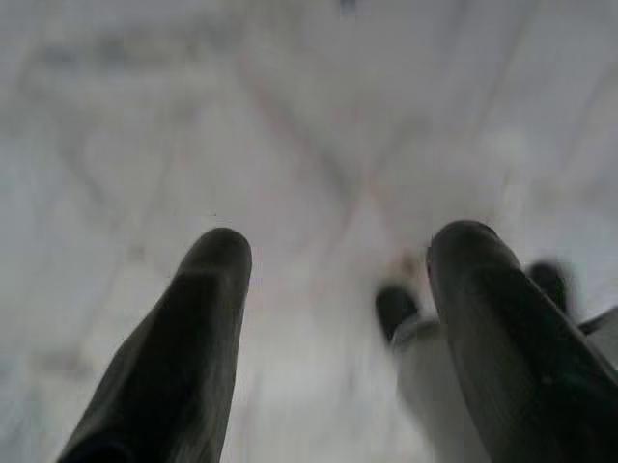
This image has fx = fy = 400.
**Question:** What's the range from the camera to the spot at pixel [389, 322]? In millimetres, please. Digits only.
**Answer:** 594

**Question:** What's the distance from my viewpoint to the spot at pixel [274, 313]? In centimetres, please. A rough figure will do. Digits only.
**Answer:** 63

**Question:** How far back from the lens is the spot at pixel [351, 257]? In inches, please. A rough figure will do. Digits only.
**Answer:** 25

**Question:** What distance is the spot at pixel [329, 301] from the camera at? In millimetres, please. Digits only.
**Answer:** 625

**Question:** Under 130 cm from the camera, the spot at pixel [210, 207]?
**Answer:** yes

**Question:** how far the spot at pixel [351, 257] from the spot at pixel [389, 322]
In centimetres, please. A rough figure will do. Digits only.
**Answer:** 12

